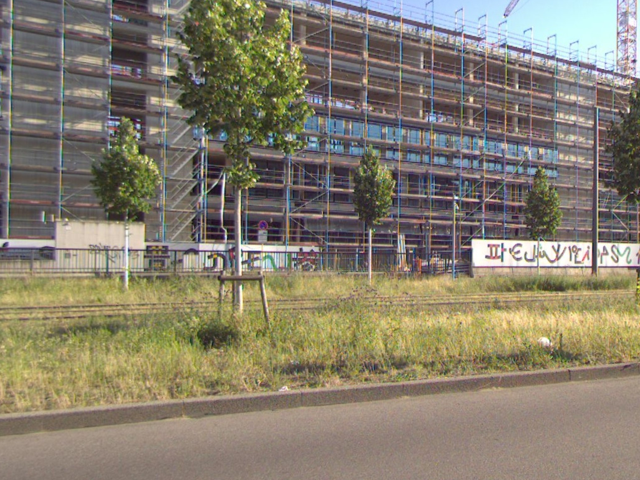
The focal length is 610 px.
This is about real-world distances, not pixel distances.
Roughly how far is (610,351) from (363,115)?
42.7m

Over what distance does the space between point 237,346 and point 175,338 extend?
101cm

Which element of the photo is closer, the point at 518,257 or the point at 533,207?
the point at 533,207

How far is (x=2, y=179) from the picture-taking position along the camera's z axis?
41.0m

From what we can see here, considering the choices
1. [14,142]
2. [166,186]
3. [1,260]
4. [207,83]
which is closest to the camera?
[207,83]

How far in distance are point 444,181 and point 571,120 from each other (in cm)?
1587

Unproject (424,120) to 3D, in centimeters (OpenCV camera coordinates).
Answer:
(883, -976, 5122)

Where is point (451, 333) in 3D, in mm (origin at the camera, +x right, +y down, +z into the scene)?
(2099, 1425, 9574)

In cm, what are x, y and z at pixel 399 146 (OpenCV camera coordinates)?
(685, -765, 5163)

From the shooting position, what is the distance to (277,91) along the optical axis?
9442 millimetres

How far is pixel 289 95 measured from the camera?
9.67 m

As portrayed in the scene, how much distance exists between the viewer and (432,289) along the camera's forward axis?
2328cm

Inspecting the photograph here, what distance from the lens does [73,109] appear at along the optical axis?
139ft

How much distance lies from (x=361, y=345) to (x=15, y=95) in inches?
1523

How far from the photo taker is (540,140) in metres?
58.2

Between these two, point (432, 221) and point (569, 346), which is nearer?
point (569, 346)

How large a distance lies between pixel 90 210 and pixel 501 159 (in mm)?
33204

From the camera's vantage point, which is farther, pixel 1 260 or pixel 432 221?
pixel 432 221

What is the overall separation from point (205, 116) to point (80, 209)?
35357mm

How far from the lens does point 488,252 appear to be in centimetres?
4685

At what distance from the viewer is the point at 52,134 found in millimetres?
41920

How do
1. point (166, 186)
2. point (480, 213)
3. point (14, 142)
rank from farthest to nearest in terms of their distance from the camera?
point (480, 213) → point (166, 186) → point (14, 142)

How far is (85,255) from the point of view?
36935mm
